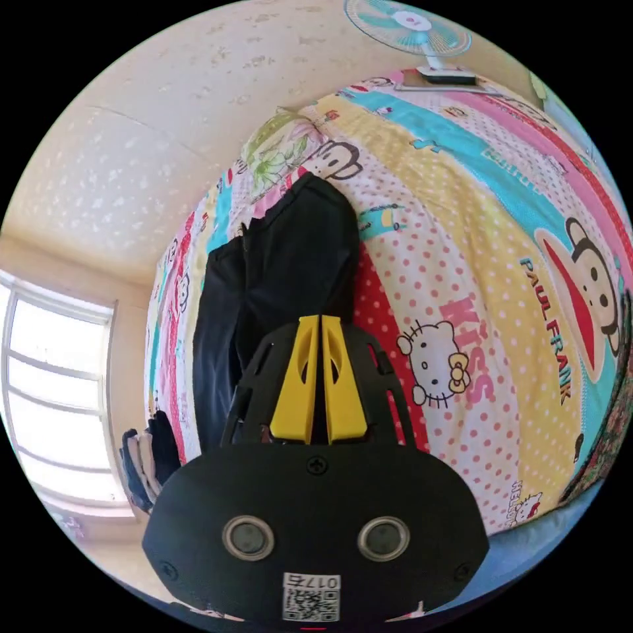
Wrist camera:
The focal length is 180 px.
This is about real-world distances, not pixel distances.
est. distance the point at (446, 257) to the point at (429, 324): 77 mm.
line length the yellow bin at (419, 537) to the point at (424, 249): Not visible.
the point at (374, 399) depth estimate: 69 mm.
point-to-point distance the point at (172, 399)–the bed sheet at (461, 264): 757 mm.
